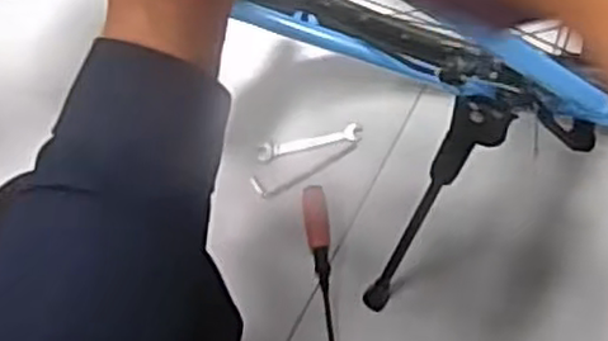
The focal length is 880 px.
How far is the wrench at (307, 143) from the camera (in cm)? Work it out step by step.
Opposite edges: (256, 156), (359, 130)
Actual size across the line of sight: about 12.1 cm
Size in the image = sqrt((359 - 256)^2 + (156 - 130)^2) = 106 px
Depth = focal length * actual size / size in the image = 880 * 12.1 / 106 = 100.5 cm
